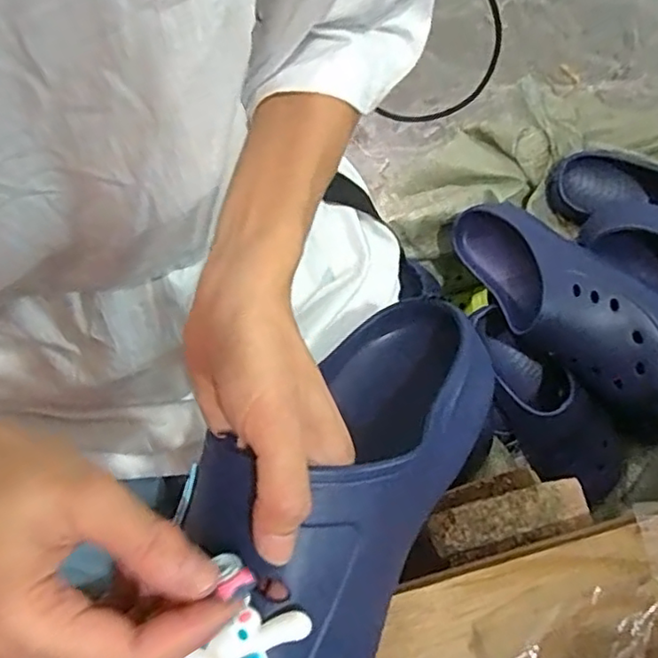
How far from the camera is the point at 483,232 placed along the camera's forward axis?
786 millimetres

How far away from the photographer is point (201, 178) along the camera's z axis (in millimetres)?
297

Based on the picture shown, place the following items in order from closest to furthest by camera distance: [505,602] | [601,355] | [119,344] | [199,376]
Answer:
[199,376]
[505,602]
[119,344]
[601,355]

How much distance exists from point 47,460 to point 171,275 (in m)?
0.182

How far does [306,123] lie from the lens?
32.4 centimetres

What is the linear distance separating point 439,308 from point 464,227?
1.555 ft

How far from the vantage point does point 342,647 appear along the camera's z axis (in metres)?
0.259

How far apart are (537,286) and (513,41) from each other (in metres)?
0.868

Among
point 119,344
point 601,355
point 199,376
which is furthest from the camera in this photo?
point 601,355

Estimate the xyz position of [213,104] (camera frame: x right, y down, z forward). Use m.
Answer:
(-0.048, -0.092, 0.259)

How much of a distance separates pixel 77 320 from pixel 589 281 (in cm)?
54.4

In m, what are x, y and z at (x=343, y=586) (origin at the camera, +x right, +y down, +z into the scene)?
(0.006, 0.107, 0.254)

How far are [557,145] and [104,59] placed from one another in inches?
29.34

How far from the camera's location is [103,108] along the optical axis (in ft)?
0.804

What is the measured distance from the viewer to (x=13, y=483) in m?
0.218

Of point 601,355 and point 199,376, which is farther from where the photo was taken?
point 601,355

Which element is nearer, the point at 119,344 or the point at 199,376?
the point at 199,376

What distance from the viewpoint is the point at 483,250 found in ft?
2.584

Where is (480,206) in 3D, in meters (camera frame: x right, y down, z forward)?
(0.192, -0.155, 0.796)

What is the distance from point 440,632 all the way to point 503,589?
43 mm

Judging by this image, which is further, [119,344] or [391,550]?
[119,344]

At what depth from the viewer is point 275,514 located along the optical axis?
230mm

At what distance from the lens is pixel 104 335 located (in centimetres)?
39.2
